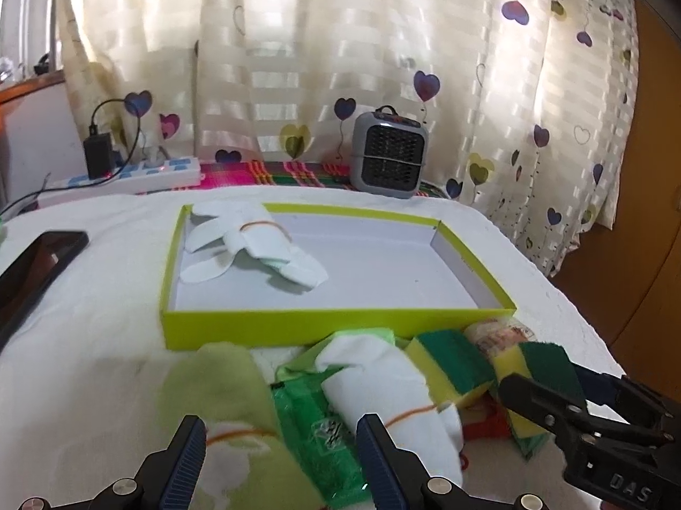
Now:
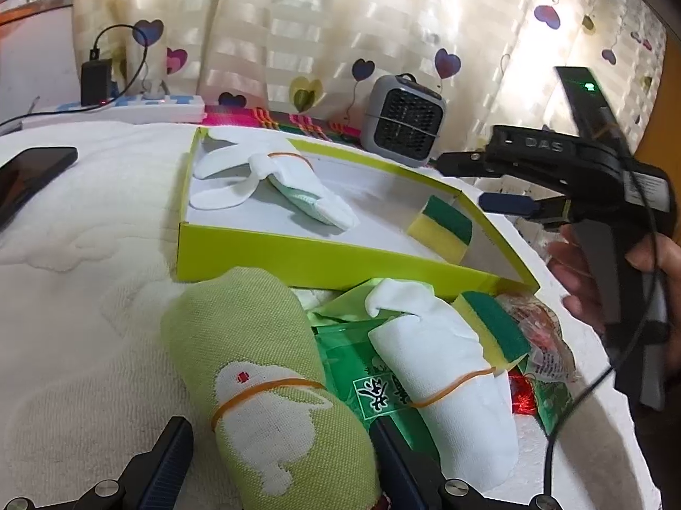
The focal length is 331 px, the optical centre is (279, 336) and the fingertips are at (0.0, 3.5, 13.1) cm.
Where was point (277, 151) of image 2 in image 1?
[250, 221]
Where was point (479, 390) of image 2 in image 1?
[415, 427]
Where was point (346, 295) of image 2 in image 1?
[312, 349]
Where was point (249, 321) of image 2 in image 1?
[213, 389]
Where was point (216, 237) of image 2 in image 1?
[192, 319]
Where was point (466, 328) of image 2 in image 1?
[412, 371]
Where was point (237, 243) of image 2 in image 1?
[210, 320]
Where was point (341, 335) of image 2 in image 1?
[303, 386]
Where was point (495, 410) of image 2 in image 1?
[432, 442]
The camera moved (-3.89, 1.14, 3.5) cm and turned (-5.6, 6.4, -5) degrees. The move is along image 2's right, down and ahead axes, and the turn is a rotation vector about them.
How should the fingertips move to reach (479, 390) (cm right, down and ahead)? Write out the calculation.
Match in image 1: (415, 427)
Lens distortion: too large to triangulate
Depth ≈ 11.5 cm
Right of the camera ≈ 8.1 cm
Down from the camera ≈ 2.2 cm
From the fingertips = (right, down, depth) - fingertips = (8.1, 2.2, 11.5) - (0.0, 3.5, 13.1) = (8.1, -1.3, -1.6) cm
Would the fingertips close on that exact spot? no
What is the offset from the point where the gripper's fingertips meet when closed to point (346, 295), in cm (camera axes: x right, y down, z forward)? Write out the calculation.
Match in image 1: (312, 349)
Lens distortion: small
Without the rotation = (312, 349) rotated by (5.6, -6.4, 5) degrees = (275, 318)
Disparity in x = 275 - 346 = -71 px
Pixels from centre = 275 - 279 = -4 px
Depth = (focal length * move right - pixels from centre * move ahead) / disparity = (331 * (-3.89) - (-4) * 3.5) / (-71) = (-1287.59 - (-14)) / (-71) = -1273.59 / (-71) = 17.9 cm
Right of the camera = (x - centre x) * depth / focal length = (346 - 279) * 17.9 / 331 = 3.6 cm
Down from the camera = (y - centre y) * depth / focal length = (295 - 336) * 17.9 / 331 = -2.2 cm
From the fingertips = (right, down, depth) - fingertips = (3.6, -2.2, 17.9) - (0.0, 3.5, 13.1) = (3.6, -5.7, 4.8) cm
Would the fingertips close on that exact spot? no
